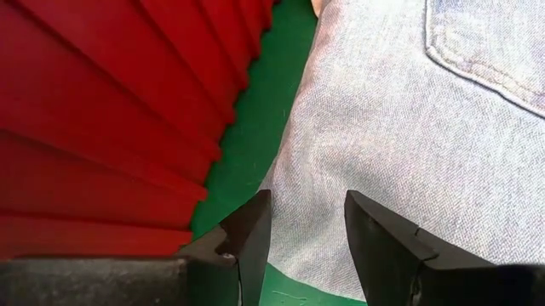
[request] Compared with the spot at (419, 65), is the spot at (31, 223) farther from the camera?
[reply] No.
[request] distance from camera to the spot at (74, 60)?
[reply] 0.094 m.
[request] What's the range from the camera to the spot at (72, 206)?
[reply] 0.108 m.
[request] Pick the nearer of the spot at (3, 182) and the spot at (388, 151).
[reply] The spot at (3, 182).
